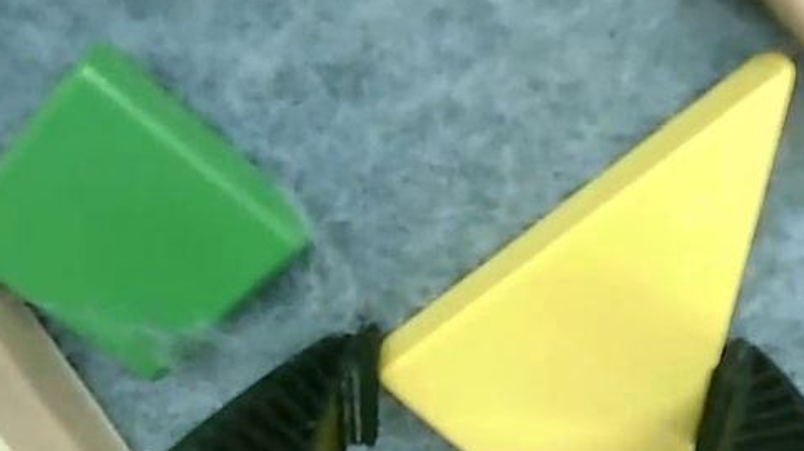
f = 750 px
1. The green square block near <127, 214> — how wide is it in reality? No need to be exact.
About 3 cm across.
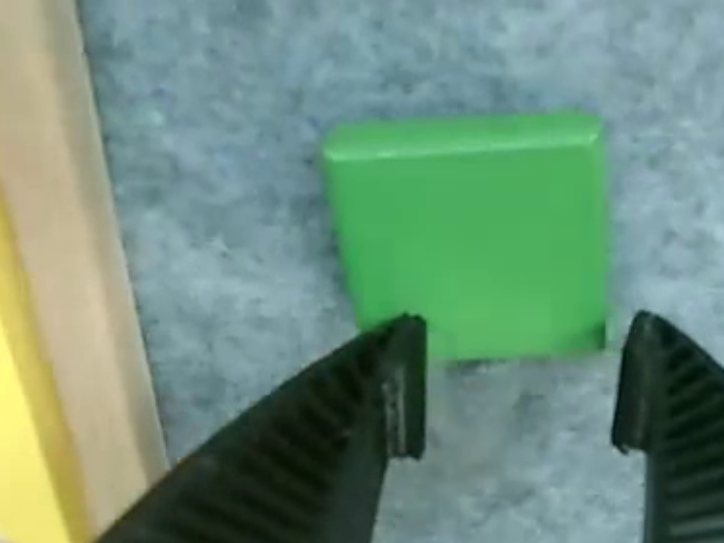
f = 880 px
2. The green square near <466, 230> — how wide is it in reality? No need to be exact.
About 4 cm across.
